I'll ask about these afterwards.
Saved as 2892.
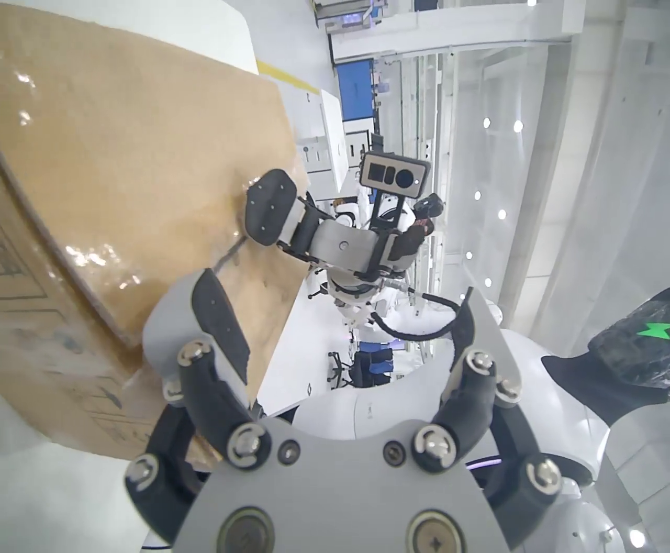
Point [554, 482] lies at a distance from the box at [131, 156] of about one hundred eighty-four millimetres.
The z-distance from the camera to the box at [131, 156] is one hundred seven millimetres.
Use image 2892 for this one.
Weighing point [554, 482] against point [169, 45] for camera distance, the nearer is point [554, 482].
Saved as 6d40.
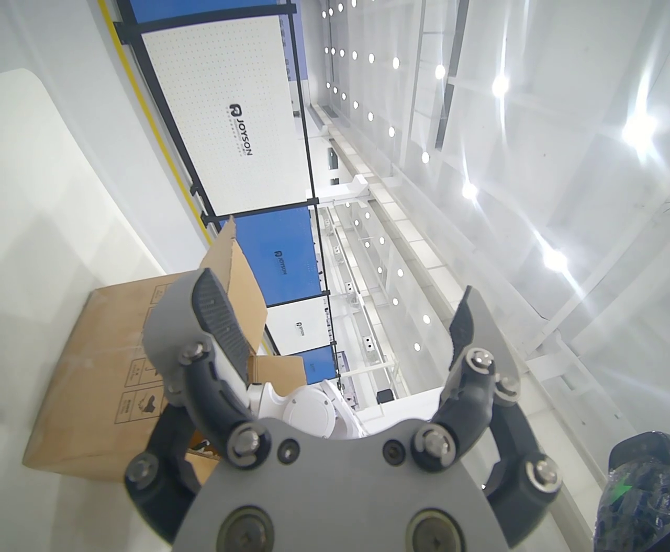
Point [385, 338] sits seven thousand one hundred seventy-eight millimetres from the camera.
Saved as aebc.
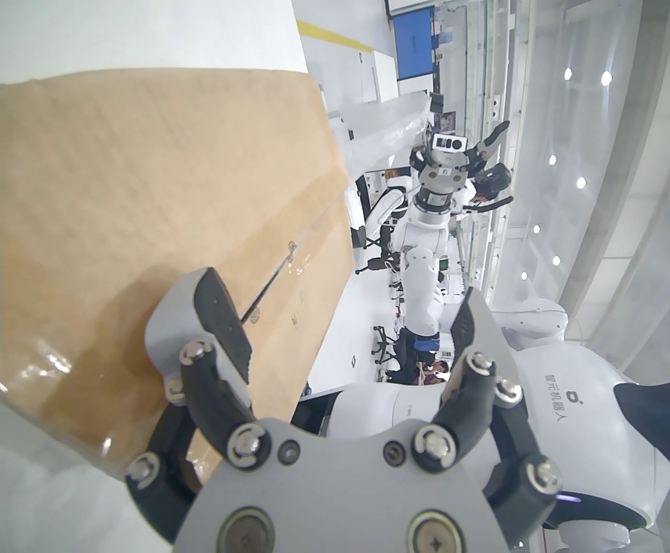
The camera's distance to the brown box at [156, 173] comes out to one hundred three millimetres.
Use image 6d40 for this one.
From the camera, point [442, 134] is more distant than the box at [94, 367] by five thousand three hundred nineteen millimetres.
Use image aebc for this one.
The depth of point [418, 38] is four thousand seven hundred twenty-eight millimetres.
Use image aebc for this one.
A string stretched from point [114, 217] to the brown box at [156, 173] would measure twenty-seven millimetres.
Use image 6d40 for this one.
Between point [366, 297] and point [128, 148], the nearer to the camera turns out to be point [128, 148].
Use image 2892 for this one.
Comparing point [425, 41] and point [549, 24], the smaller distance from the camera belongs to point [549, 24].
